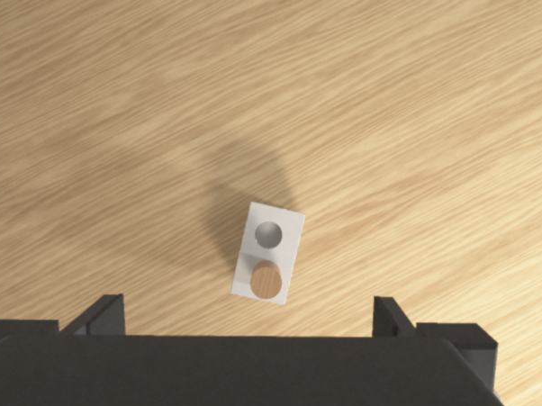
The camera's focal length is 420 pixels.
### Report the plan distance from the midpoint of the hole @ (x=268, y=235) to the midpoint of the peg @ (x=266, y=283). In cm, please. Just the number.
3.2

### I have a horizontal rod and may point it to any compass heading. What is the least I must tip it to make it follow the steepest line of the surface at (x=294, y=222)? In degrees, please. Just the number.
0

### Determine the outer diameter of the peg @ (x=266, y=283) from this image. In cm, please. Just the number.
2.3

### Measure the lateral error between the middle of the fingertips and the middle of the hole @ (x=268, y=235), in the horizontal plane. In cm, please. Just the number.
1.6

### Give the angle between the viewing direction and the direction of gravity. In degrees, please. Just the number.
1

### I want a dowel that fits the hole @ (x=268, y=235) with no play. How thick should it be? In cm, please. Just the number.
2.3

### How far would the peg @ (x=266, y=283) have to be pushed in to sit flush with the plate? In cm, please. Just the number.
4.4

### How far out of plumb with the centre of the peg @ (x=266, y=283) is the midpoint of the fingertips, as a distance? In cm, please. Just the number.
1.8

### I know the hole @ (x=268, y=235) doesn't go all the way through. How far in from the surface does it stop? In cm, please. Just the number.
1.3

